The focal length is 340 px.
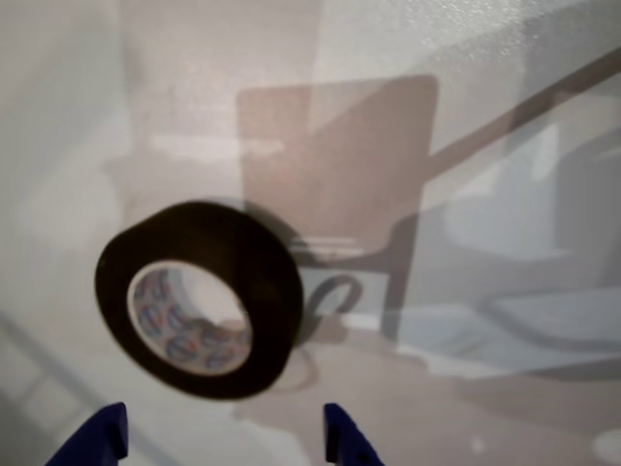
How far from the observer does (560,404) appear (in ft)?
0.392

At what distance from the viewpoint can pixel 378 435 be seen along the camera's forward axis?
0.154m

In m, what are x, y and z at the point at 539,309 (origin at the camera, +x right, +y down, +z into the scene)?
(0.072, 0.022, 0.105)

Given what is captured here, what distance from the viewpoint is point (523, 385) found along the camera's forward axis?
12.0 centimetres

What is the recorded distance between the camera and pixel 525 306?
0.106 metres

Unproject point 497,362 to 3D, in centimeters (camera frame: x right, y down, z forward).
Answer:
(6.6, 4.4, 11.9)

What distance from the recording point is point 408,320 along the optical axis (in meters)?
0.120

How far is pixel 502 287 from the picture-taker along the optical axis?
0.105 m

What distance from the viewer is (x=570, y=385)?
0.378ft

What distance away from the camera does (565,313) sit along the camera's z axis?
0.103 metres

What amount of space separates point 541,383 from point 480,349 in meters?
0.025

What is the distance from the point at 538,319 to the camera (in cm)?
10.7

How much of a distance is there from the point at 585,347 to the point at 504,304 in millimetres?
30

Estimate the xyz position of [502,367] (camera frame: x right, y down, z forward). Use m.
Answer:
(0.068, 0.046, 0.119)

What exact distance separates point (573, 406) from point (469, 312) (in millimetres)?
55

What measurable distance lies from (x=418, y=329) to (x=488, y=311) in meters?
0.024

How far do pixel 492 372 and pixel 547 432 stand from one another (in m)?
0.036
